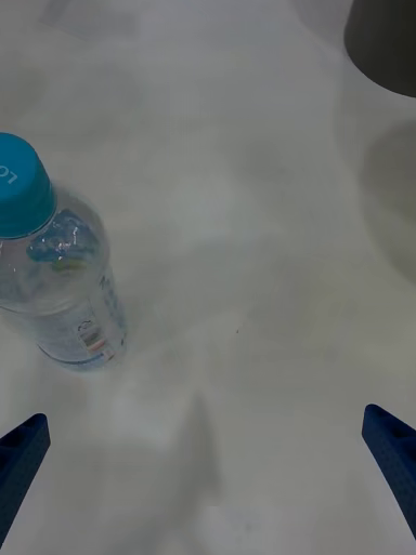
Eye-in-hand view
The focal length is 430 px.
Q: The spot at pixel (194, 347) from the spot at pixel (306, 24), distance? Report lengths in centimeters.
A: Close to 41.3 centimetres.
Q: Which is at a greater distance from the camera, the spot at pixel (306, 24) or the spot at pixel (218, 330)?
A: That's the spot at pixel (306, 24).
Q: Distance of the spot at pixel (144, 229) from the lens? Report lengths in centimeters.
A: Looks like 37.4 centimetres.
